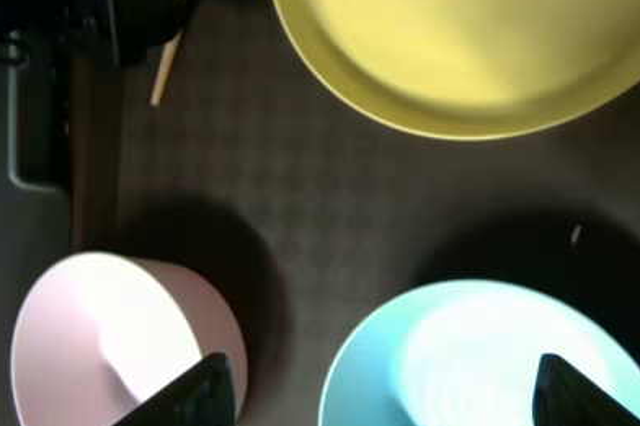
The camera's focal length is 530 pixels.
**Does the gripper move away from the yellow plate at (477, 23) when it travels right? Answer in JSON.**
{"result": false}

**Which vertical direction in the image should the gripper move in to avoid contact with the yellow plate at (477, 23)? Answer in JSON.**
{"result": "down"}

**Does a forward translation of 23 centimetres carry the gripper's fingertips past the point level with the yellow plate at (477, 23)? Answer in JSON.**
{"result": true}

